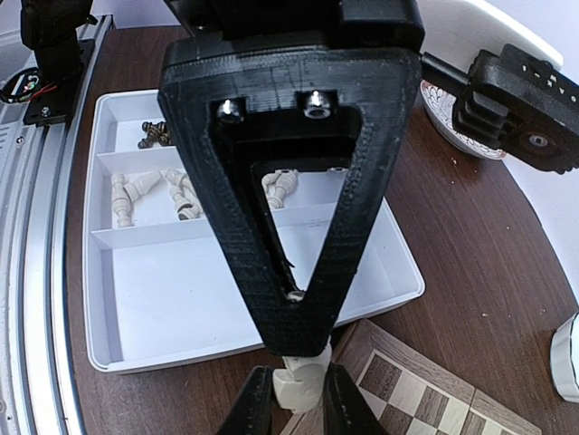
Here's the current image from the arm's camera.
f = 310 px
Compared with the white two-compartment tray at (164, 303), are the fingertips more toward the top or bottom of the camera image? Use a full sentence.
The fingertips are nearer the bottom of the camera image than the white two-compartment tray at (164, 303).
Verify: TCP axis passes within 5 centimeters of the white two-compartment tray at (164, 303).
no
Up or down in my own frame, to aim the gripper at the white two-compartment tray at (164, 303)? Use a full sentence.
In the gripper frame, pointing straight at the white two-compartment tray at (164, 303) requires the gripper to move down.
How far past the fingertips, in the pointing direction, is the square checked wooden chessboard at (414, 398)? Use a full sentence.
The gripper's remaining advance to be level with the square checked wooden chessboard at (414, 398) is 6.9 centimeters.
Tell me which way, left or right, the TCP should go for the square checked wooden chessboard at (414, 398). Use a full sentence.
With respect to the fingers, the square checked wooden chessboard at (414, 398) is located on the right.
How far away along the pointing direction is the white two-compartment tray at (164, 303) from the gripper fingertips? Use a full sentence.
To be level with the white two-compartment tray at (164, 303), the gripper must still advance 11.1 centimeters.
